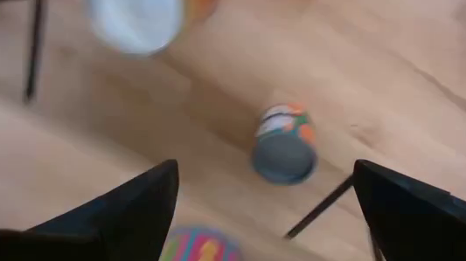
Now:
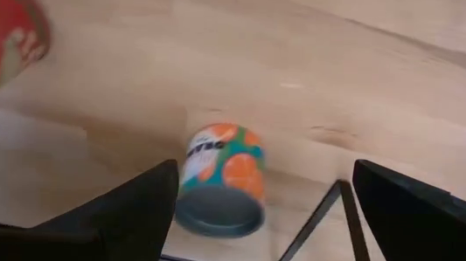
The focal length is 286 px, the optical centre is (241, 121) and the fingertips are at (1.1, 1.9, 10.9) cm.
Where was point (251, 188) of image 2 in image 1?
[312, 146]
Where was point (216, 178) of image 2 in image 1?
[294, 131]
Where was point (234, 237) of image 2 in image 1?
[283, 185]
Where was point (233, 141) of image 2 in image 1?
[303, 116]
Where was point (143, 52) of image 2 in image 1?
[267, 40]
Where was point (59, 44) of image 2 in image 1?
[218, 16]
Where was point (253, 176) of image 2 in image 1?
[314, 140]
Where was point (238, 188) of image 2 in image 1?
[307, 141]
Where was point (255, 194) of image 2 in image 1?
[314, 150]
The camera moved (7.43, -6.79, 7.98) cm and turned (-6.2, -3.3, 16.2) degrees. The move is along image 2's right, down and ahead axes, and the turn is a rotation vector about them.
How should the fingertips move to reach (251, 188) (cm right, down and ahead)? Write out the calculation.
Same point in image 1: (312, 146)
Lens distortion: small
Corrected for the turn = (312, 146) rotated by (6.2, 3.3, -16.2) degrees = (329, 92)
Parallax in y = 92 - 188 = -96 px
Pixels from centre = 92 - 121 = -29 px
Depth = (focal length * move down - pixels from centre * move ahead) / parallax = (286 * (-6.79) - (-29) * 7.98) / (-96) = (-1941.94 - (-231.42)) / (-96) = -1710.52 / (-96) = 17.8 cm
Right of the camera = (x - centre x) * depth / focal length = (251 - 241) * 17.8 / 286 = 0.6 cm
Down from the camera = (y - centre y) * depth / focal length = (188 - 121) * 17.8 / 286 = 4.2 cm
Offset = (right, down, depth) - fingertips = (0.6, 4.2, 17.8) - (1.1, 1.9, 10.9) = (-0.5, 2.3, 6.9) cm
Would closing now pinch that exact spot? no
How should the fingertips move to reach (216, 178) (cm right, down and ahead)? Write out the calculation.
Same point in image 1: (294, 131)
Lens distortion: small
Corrected for the turn = (294, 131) rotated by (6.2, 3.3, -16.2) degrees = (308, 83)
Parallax in y = 83 - 178 = -95 px
Pixels from centre = 83 - 121 = -38 px
Depth = (focal length * move down - pixels from centre * move ahead) / parallax = (286 * (-6.79) - (-38) * 7.98) / (-95) = (-1941.94 - (-303.24)) / (-95) = -1638.7 / (-95) = 17.2 cm
Right of the camera = (x - centre x) * depth / focal length = (216 - 241) * 17.2 / 286 = -1.5 cm
Down from the camera = (y - centre y) * depth / focal length = (178 - 121) * 17.2 / 286 = 3.4 cm
Offset = (right, down, depth) - fingertips = (-1.5, 3.4, 17.2) - (1.1, 1.9, 10.9) = (-2.6, 1.5, 6.3) cm
Would closing now pinch that exact spot? no
